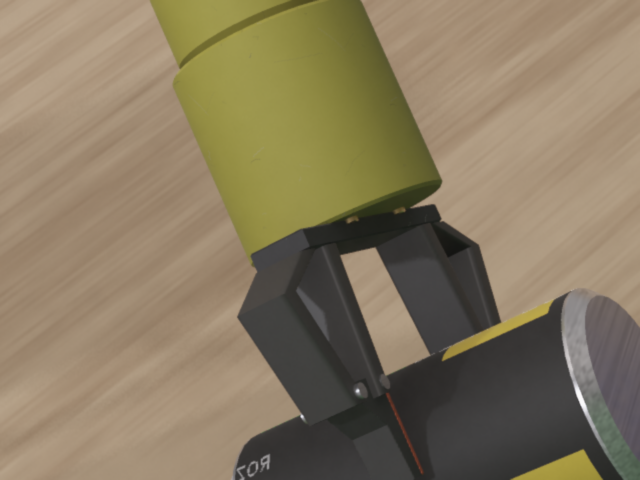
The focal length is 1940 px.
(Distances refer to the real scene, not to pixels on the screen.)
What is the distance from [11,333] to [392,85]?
0.212 m

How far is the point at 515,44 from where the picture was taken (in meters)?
0.794

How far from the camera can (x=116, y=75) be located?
0.783 metres

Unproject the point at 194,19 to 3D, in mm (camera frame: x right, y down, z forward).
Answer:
(-36, -64, 561)

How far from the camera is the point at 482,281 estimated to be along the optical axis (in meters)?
0.621

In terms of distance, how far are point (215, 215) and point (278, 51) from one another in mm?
200

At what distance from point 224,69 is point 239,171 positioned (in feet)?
0.096

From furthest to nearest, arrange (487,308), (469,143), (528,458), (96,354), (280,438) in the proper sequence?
(469,143)
(96,354)
(487,308)
(280,438)
(528,458)

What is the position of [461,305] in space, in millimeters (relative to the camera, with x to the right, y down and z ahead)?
(44, 20, 598)

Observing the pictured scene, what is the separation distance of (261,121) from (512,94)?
249 millimetres

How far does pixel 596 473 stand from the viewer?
51.6cm

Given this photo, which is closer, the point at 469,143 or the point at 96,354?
the point at 96,354

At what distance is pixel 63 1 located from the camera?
80.7 centimetres

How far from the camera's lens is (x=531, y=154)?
29.95 inches

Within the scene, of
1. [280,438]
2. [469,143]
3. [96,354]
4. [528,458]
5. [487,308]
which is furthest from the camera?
[469,143]

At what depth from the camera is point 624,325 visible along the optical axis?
55.3 centimetres

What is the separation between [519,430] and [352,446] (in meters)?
0.053

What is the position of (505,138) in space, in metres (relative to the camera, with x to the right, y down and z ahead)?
(0.073, -0.040, 0.765)

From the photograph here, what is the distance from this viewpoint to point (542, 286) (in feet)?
2.374

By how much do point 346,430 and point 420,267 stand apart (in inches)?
3.40

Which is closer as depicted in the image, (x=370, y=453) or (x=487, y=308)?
(x=370, y=453)

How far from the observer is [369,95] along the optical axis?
55.4 cm

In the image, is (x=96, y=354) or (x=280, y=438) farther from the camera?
(x=96, y=354)
